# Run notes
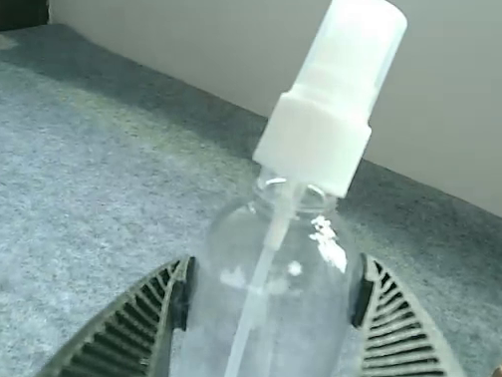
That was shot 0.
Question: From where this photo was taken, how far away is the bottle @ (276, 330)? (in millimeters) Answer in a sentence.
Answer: It's 104 millimeters away.

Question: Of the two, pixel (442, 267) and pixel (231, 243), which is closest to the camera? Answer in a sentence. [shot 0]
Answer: Pixel (231, 243) is nearer.

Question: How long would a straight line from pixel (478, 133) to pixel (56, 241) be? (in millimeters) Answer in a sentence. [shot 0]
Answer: The distance is about 368 millimeters.

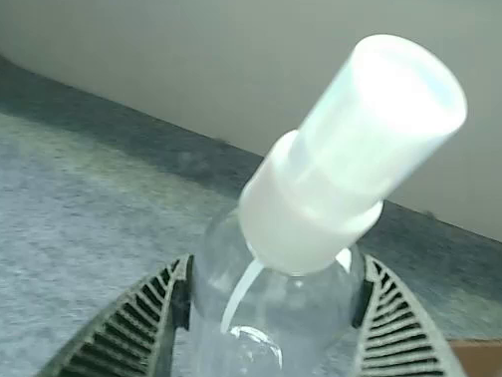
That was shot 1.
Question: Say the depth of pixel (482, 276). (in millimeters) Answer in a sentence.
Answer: That's 383 millimeters.

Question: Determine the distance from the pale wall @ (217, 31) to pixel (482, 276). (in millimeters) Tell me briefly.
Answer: Best guess: 350 millimeters.

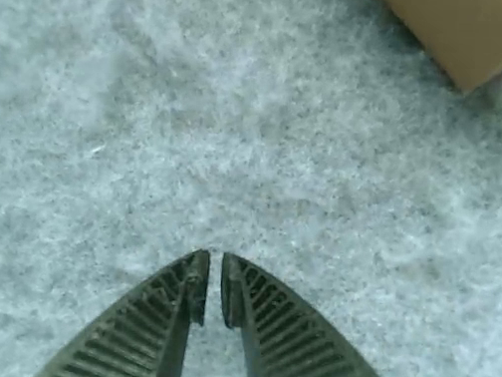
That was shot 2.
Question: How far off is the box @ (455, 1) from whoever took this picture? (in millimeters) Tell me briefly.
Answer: About 110 millimeters from the camera.

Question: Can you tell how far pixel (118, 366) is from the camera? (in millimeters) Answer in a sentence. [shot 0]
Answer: It's roughly 81 millimeters from the lens.

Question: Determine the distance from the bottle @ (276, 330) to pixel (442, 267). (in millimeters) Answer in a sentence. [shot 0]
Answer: They're about 286 millimeters apart.

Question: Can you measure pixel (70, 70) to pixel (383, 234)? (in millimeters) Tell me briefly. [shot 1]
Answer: Around 449 millimeters, point to point.

